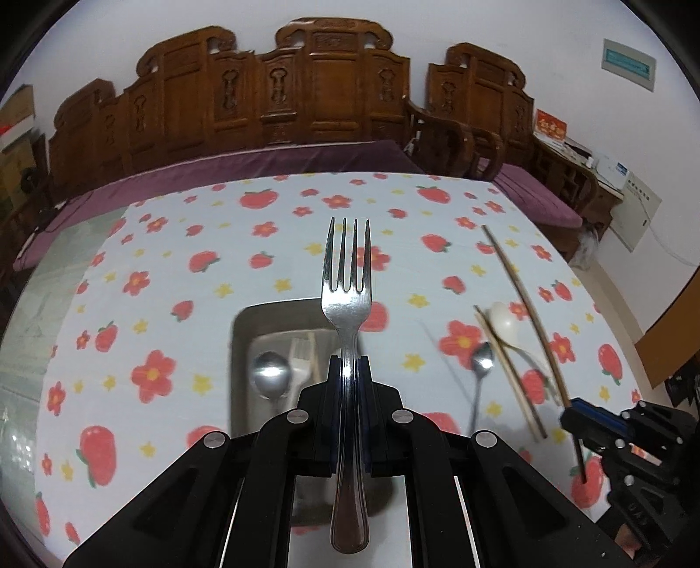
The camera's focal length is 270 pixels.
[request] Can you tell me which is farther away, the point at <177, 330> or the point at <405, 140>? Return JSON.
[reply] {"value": "point at <405, 140>"}
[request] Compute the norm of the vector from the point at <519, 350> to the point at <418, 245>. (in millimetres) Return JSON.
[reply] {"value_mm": 230}
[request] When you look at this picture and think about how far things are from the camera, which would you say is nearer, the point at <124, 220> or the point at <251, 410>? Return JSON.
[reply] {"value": "point at <251, 410>"}
